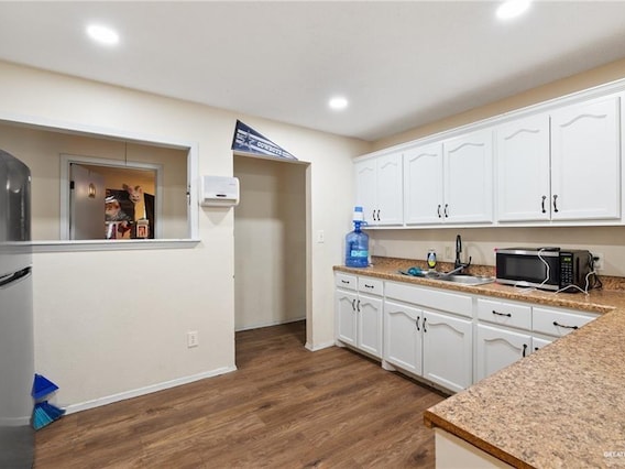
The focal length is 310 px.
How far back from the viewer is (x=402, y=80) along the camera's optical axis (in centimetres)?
228

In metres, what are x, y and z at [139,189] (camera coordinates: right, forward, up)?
(-1.78, 3.24, 0.46)

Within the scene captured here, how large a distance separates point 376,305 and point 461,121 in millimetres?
1889

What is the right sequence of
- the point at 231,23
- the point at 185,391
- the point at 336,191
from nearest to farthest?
the point at 231,23 < the point at 185,391 < the point at 336,191

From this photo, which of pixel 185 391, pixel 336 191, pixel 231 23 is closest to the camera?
pixel 231 23

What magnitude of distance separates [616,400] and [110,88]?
310cm

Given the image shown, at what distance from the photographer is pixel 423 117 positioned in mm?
3021

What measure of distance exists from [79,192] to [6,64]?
3.77 ft

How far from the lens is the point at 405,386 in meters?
2.56

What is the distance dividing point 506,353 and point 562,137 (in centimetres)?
145

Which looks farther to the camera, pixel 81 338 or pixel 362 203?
pixel 362 203

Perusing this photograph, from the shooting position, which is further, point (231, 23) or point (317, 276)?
point (317, 276)

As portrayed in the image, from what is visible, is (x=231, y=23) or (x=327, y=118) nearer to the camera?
(x=231, y=23)

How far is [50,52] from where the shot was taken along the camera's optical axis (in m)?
1.92

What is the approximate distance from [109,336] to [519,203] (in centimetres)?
316

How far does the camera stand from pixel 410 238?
3365 millimetres

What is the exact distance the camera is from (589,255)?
2041mm

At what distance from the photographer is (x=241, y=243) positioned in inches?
161

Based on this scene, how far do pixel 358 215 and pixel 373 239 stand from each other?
1.67 ft

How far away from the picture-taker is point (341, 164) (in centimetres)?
360

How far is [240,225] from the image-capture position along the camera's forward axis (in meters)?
4.09

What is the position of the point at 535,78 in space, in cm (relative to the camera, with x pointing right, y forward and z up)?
(161, 225, 112)

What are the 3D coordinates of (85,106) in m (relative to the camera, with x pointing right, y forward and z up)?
(-1.62, 2.25, 0.92)
